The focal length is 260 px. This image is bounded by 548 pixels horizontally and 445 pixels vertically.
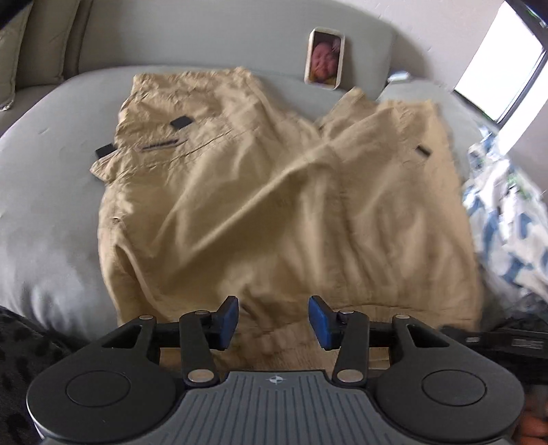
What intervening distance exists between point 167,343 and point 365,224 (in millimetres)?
202

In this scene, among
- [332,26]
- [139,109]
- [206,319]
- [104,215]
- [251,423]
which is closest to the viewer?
[251,423]

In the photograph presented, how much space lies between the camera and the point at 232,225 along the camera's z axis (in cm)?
20.2

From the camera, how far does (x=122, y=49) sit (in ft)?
1.47

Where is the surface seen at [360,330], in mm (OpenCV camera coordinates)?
(31, 33, 84)

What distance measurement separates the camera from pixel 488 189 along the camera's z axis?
269 mm

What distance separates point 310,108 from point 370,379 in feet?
1.52

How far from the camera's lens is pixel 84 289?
0.606ft

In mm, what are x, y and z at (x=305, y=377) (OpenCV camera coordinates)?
(8, 35, 58)

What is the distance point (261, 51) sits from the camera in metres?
0.51

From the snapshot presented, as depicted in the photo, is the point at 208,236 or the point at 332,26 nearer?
the point at 208,236

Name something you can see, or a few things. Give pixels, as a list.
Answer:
- grey sofa seat (45, 171)

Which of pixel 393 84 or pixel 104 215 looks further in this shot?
pixel 393 84

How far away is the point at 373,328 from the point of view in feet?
0.29

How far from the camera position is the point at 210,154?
0.856ft

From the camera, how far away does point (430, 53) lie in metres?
0.59

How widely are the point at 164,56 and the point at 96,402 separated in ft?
2.35

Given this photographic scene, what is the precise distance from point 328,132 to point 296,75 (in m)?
0.34
